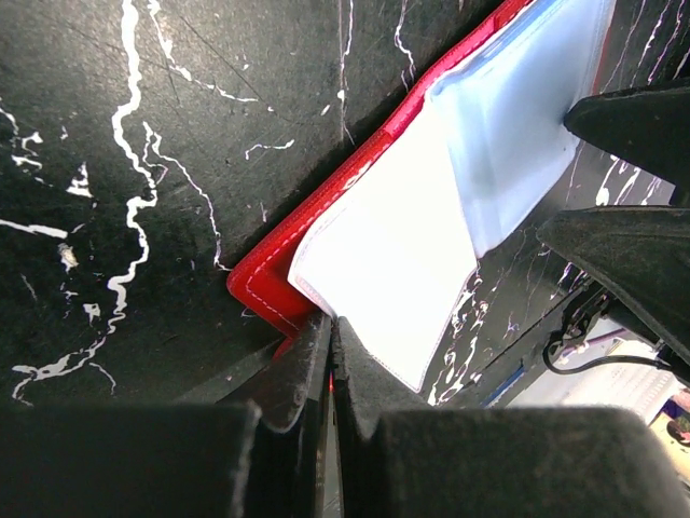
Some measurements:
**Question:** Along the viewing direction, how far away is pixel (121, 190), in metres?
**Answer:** 0.088m

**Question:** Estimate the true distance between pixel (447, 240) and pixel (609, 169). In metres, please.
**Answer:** 0.166m

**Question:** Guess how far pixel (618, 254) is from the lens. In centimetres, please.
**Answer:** 13.9cm

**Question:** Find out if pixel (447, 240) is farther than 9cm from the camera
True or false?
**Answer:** true

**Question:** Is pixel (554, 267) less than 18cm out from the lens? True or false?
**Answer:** false

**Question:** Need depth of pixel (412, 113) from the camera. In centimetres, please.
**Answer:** 12.6cm

